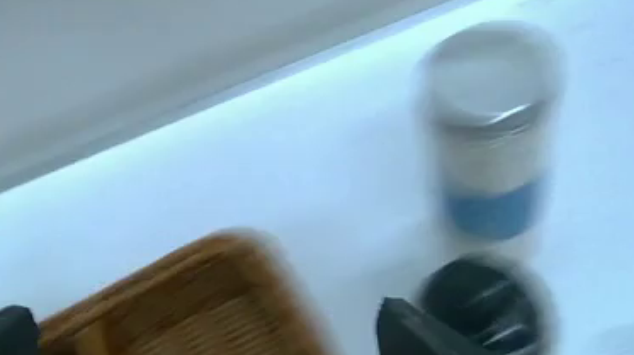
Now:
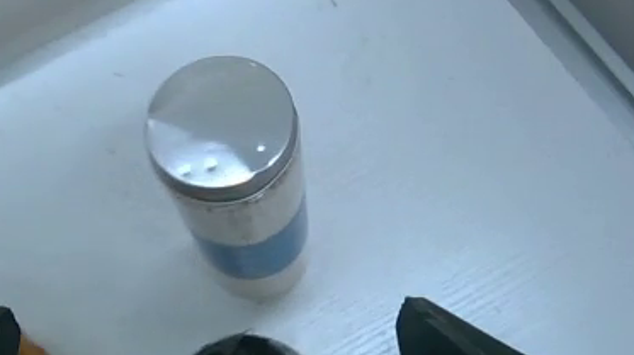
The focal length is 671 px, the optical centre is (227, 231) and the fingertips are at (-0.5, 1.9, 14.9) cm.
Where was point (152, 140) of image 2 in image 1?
[425, 87]
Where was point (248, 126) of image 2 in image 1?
[508, 81]
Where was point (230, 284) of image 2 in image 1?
[462, 249]
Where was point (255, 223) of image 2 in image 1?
[502, 169]
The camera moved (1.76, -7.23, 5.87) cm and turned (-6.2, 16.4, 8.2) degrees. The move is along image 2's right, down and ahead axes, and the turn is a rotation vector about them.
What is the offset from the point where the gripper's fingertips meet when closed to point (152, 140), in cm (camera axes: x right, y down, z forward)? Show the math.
Match in image 1: (425, 87)
Lens distortion: small
Corrected for the turn = (425, 87) rotated by (6.2, -16.4, -8.2) degrees = (204, 2)
Parallax in y = 2 - 140 = -138 px
Pixels from centre = 2 - 231 = -229 px
Depth = (focal length × move down - pixels from centre × move ahead) / parallax = (671 × (-7.23) - (-229) × 5.87) / (-138) = (-4851.33 - (-1344.23)) / (-138) = -3507.1 / (-138) = 25.4 cm
Right of the camera = (x - centre x) × depth / focal length = (152 - 227) × 25.4 / 671 = -2.8 cm
Down from the camera = (y - centre y) × depth / focal length = (140 - 231) × 25.4 / 671 = -3.4 cm
From the fingertips = (right, down, depth) - fingertips = (-2.8, -3.4, 25.4) - (-0.5, 1.9, 14.9) = (-2.3, -5.3, 10.5) cm
Between the fingers? no
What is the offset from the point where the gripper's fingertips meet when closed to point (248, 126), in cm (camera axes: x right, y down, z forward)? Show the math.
Match in image 1: (508, 81)
Lens distortion: small
Corrected for the turn = (508, 81) rotated by (6.2, -16.4, -8.2) degrees = (279, -8)
Parallax in y = -8 - 126 = -134 px
Pixels from centre = -8 - 231 = -239 px
Depth = (focal length × move down - pixels from centre × move ahead) / parallax = (671 × (-7.23) - (-239) × 5.87) / (-134) = (-4851.33 - (-1402.93)) / (-134) = -3448.4 / (-134) = 25.7 cm
Right of the camera = (x - centre x) × depth / focal length = (248 - 227) × 25.7 / 671 = 0.8 cm
Down from the camera = (y - centre y) × depth / focal length = (126 - 231) × 25.7 / 671 = -4.0 cm
From the fingertips = (right, down, depth) - fingertips = (0.8, -4.0, 25.7) - (-0.5, 1.9, 14.9) = (1.3, -5.9, 10.8) cm
Between the fingers? no
